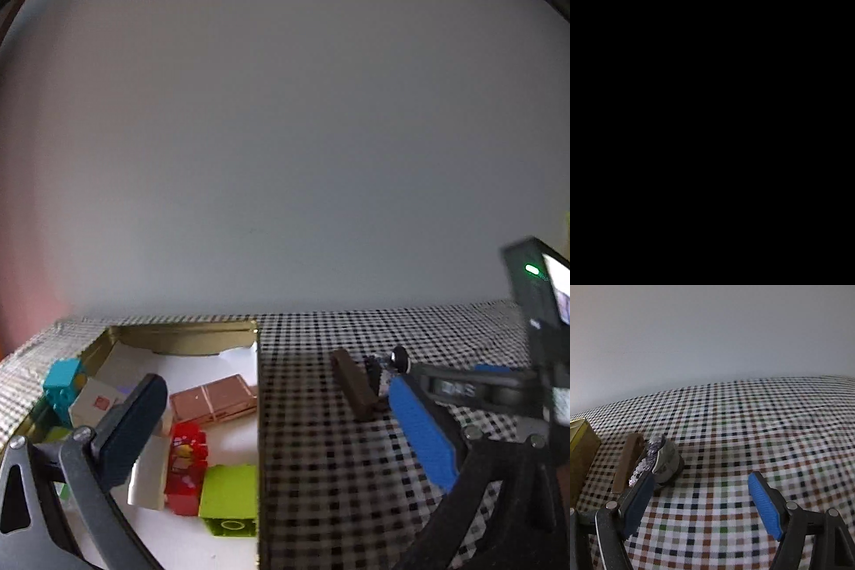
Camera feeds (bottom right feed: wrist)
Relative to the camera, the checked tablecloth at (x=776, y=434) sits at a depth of 19 centimeters.
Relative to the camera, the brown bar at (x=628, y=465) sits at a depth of 15 centimeters.
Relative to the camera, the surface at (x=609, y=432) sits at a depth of 24 centimeters.
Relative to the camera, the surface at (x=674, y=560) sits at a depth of 9 centimeters.
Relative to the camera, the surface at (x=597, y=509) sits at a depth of 13 centimeters.
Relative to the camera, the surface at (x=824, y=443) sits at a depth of 17 centimeters.
